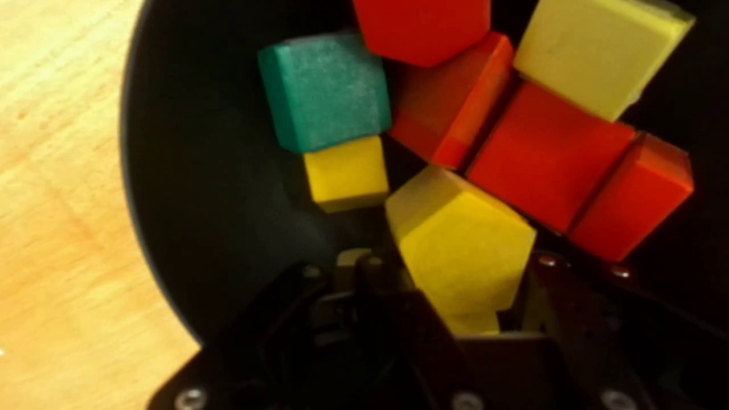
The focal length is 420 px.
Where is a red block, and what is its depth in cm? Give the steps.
Location: (553, 148)
Endpoints: (498, 123), (598, 183)
Size in the image = sqrt((598 - 498)^2 + (183 - 123)^2) = 117 px
Actual size ≈ 3.4 cm
Depth = focal length * actual size / size in the image = 420 * 3.4 / 117 = 12.2 cm
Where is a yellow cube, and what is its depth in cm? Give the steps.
Location: (345, 167)
Endpoints: (309, 181), (385, 168)
Size in the image = sqrt((385 - 309)^2 + (181 - 168)^2) = 77 px
Actual size ≈ 2.7 cm
Depth = focal length * actual size / size in the image = 420 * 2.7 / 77 = 14.7 cm
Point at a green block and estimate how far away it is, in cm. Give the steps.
Location: (322, 73)
Endpoints: (269, 103), (384, 75)
Size in the image = sqrt((384 - 269)^2 + (103 - 75)^2) = 118 px
Actual size ≈ 3.7 cm
Depth = focal length * actual size / size in the image = 420 * 3.7 / 118 = 13.2 cm
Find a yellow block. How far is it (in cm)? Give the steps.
Location: (464, 238)
Endpoints: (414, 177), (511, 304)
Size in the image = sqrt((511 - 414)^2 + (304 - 177)^2) = 160 px
Actual size ≈ 5.0 cm
Depth = focal length * actual size / size in the image = 420 * 5.0 / 160 = 13.1 cm
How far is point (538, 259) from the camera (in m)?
0.13
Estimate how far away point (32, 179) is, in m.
0.18
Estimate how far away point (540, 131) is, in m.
0.12
